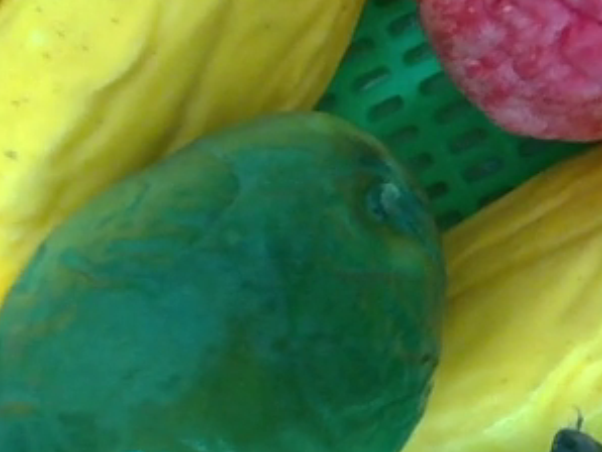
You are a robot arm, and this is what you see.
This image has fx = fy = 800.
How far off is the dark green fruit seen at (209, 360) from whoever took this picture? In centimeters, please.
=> 9.2 cm.
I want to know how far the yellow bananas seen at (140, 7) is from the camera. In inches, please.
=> 4.5 in.
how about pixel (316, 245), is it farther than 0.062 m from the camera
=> Yes.
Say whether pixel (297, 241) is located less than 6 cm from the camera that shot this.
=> No.
